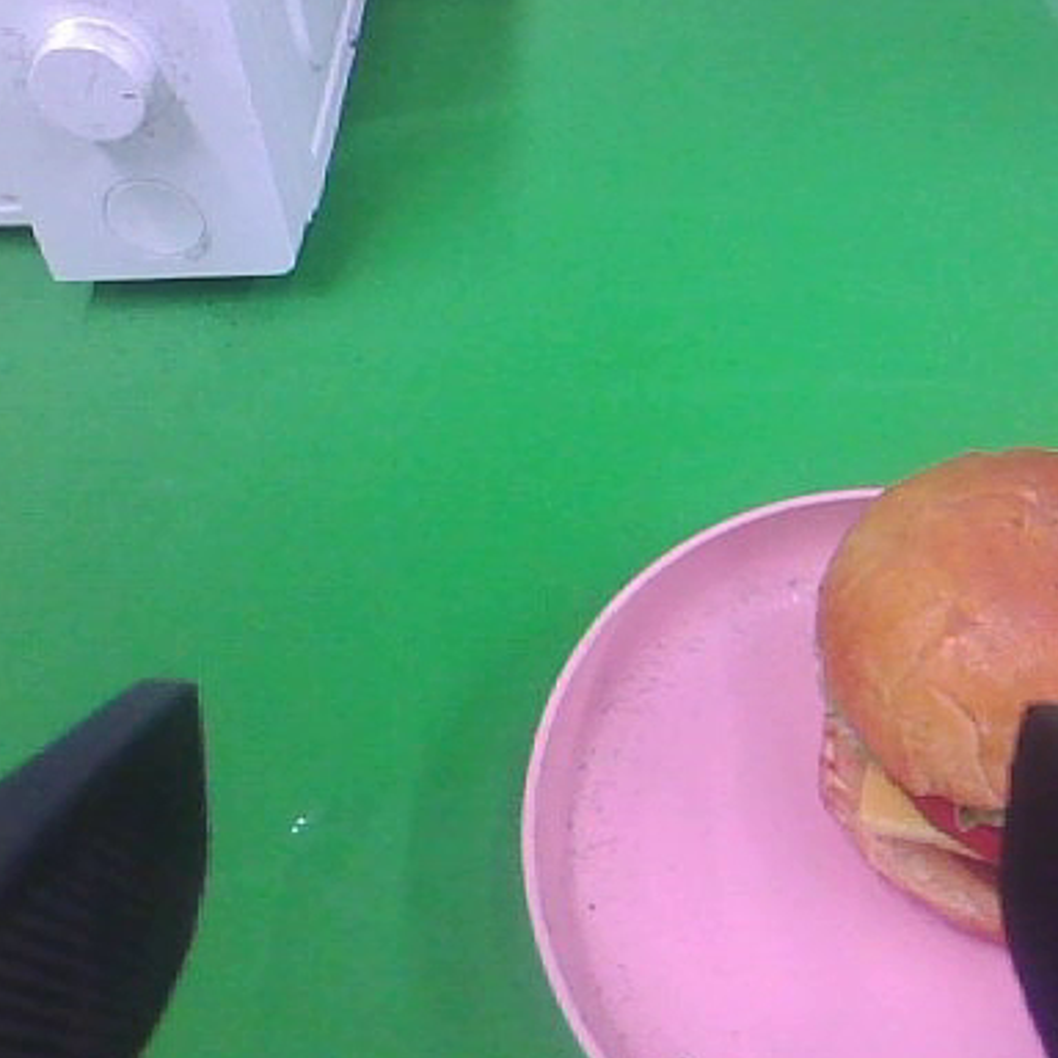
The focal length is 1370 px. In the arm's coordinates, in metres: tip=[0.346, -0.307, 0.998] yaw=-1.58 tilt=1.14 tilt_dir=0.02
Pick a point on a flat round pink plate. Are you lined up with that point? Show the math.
Flat round pink plate: pixel (703, 924)
Where the gripper would land if lowered vertically: below the image
Offset right in the image: about 0.017 m
Offset up in the image: about 0.097 m
Image right, in the arm's axes = (cos(yaw), sin(yaw)) = (cos(-1.58), sin(-1.58)) = (-0.009, -1.000)
Image up, in the arm's axes = (-sin(yaw), cos(yaw)) = (1.000, -0.009)
Move = offset right * image right + offset up * image up = 0.017 * (-0.009, -1.000) + 0.097 * (1.000, -0.009) = (0.097, -0.018) m
Goal = tip + move = (0.346, -0.307) + (0.097, -0.018) = (0.443, -0.325) m
Length of the move = sqrt(0.097^2 + (-0.018)^2) = 0.099 m
Lined up (within 0.02 m)? 0.099 >= 0.02, so no
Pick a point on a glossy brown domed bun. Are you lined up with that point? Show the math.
Glossy brown domed bun: pixel (1034, 618)
Where the gripper would land if lowered vertically: below the image
Offset right in the image: about 0.090 m
Offset up in the image: about 0.121 m
Image right, in the arm's axes = (cos(yaw), sin(yaw)) = (cos(-1.58), sin(-1.58)) = (-0.009, -1.000)
Image up, in the arm's axes = (-sin(yaw), cos(yaw)) = (1.000, -0.009)
Move = offset right * image right + offset up * image up = 0.090 * (-0.009, -1.000) + 0.121 * (1.000, -0.009) = (0.120, -0.091) m
Goal = tip + move = (0.346, -0.307) + (0.120, -0.091) = (0.466, -0.398) m
Length of the move = sqrt(0.120^2 + (-0.091)^2) = 0.151 m
Lined up (within 0.02 m)? 0.151 >= 0.02, so no
